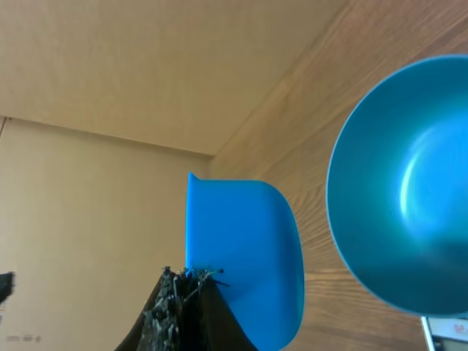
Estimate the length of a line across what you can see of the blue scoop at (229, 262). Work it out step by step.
Real size: about 3.8 cm
Opposite edges: (186, 262), (301, 262)
Size in the image = 301 - 186 = 115 px
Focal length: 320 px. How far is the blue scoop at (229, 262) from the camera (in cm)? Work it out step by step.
Distance = focal length * real size / size in the image = 320 * 3.8 / 115 = 10.6 cm
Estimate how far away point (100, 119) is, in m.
0.82
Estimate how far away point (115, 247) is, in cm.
82.5
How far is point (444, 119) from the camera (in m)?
0.25
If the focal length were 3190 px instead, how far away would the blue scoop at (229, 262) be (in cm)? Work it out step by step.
Distance = focal length * real size / size in the image = 3190 * 3.8 / 115 = 105.4 cm
